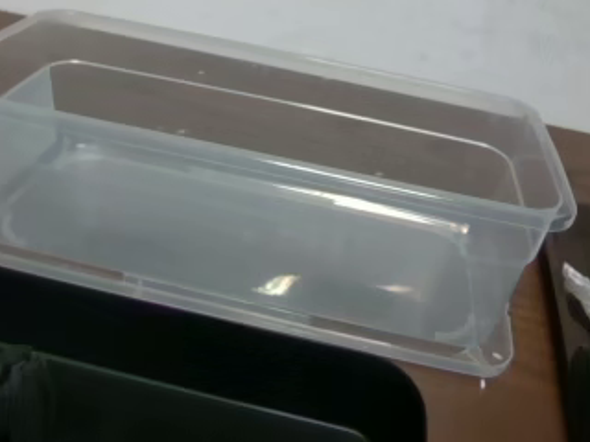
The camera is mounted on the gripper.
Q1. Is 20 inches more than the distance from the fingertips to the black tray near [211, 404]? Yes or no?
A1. Yes.

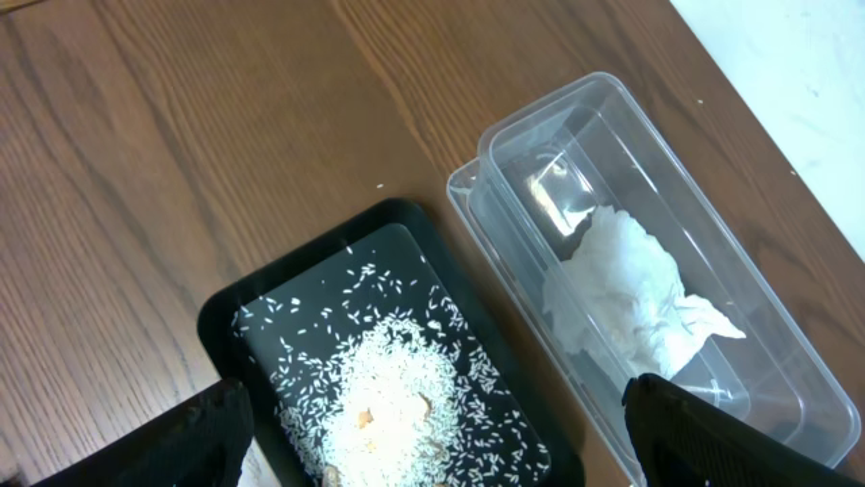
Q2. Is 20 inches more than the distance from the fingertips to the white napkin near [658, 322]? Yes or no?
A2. Yes.

